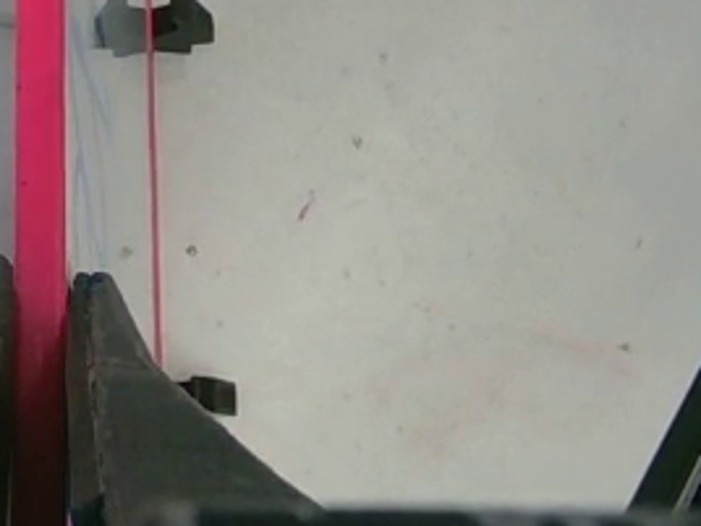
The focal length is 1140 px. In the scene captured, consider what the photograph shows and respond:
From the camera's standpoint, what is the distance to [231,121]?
0.48 m

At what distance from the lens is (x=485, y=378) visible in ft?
1.70

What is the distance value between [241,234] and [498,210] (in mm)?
127

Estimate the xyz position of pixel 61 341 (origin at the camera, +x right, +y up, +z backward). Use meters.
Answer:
(-0.032, -0.009, -0.124)

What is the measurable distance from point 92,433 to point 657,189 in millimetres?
522

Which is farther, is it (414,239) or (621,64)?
(621,64)

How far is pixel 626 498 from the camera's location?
0.54 meters

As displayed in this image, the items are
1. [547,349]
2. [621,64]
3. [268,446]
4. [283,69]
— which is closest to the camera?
[268,446]

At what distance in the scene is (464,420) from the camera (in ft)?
1.67

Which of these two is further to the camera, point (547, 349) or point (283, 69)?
point (547, 349)

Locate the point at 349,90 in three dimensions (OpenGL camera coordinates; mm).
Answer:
(-2, 77, -510)

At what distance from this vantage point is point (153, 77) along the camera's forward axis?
46.3cm

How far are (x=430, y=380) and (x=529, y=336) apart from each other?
5.6 cm

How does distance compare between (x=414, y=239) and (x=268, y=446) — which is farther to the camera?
(x=414, y=239)

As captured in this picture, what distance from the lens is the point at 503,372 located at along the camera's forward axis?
20.61 inches

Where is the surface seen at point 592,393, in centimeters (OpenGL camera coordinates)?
(10.2, -5.6, -54.4)

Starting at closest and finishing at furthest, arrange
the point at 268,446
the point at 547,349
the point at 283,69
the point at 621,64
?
1. the point at 268,446
2. the point at 283,69
3. the point at 547,349
4. the point at 621,64

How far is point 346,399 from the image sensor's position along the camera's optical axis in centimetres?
48.3

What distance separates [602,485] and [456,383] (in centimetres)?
8.2

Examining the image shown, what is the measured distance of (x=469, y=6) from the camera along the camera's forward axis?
550 millimetres

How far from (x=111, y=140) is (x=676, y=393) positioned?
0.29 m

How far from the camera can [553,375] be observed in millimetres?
536

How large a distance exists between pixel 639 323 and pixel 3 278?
1.530ft
